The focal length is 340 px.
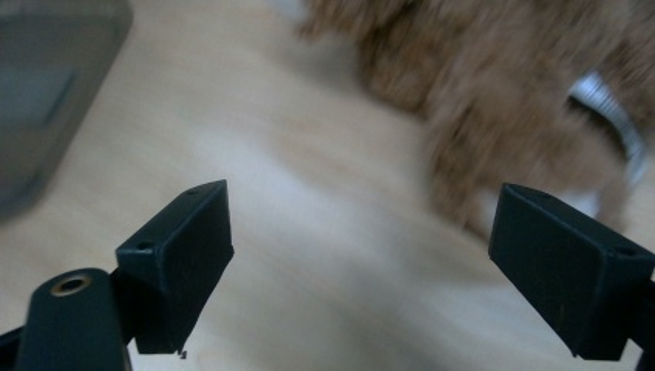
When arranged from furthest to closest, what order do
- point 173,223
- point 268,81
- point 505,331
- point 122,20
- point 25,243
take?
point 122,20 > point 268,81 > point 25,243 > point 505,331 > point 173,223

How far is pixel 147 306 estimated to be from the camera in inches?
2.53

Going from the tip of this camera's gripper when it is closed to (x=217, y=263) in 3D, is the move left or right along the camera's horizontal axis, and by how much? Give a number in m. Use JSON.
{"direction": "left", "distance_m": 0.037}

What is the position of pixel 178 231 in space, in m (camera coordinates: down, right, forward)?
(0.009, -0.030, 0.068)

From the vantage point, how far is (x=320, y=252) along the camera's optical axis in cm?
16.8

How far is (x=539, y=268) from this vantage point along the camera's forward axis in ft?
0.240

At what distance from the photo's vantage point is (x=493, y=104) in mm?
156

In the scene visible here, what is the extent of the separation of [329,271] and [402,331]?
4.2cm

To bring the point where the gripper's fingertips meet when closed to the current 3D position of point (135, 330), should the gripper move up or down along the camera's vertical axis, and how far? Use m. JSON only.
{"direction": "down", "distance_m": 0.022}

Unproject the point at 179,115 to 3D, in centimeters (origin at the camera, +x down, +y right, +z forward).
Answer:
(-4.5, -9.4, 21.3)

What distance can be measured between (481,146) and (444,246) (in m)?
0.052

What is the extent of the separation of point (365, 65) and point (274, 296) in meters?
0.151

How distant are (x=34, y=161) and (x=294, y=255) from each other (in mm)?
166

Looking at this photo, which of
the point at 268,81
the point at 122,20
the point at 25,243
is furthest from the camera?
the point at 122,20

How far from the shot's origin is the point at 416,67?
19.5 cm

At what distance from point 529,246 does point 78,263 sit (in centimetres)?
19.3

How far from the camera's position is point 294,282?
6.34 inches

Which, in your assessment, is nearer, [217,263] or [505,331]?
[217,263]

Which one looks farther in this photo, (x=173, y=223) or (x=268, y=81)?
(x=268, y=81)

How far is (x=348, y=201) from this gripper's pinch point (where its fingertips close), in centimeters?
6.9

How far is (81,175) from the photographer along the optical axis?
0.191 m

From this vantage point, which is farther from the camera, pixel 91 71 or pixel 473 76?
pixel 91 71

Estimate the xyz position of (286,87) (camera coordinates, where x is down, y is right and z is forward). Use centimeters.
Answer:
(-6.6, -2.7, 22.6)

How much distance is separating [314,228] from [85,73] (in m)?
0.202

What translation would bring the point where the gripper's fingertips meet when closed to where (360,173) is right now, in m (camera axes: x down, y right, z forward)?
(-0.013, 0.010, 0.078)

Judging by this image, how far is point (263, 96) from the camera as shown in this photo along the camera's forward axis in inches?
8.72

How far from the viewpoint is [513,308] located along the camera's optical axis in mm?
152
